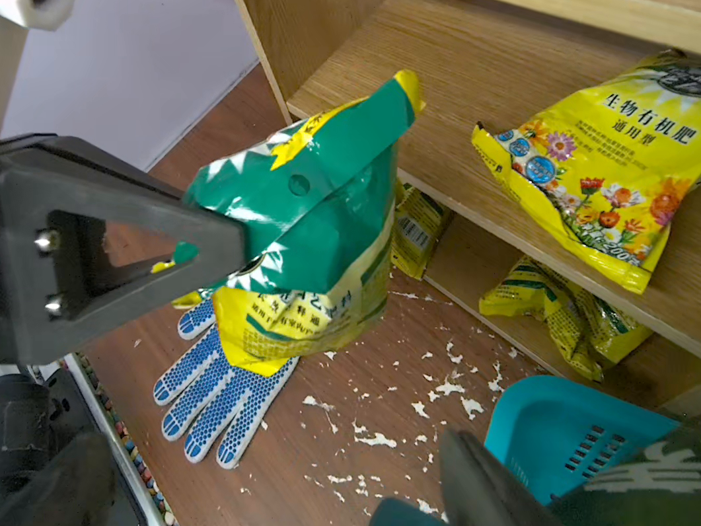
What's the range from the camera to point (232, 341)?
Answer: 159 millimetres
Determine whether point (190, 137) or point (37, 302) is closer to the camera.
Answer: point (37, 302)
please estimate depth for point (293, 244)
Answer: 140 millimetres
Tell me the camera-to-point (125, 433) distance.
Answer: 447 millimetres
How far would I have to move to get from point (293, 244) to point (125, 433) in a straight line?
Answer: 413 millimetres
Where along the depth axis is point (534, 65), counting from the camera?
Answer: 332 millimetres
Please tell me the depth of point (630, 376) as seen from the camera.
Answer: 368 millimetres
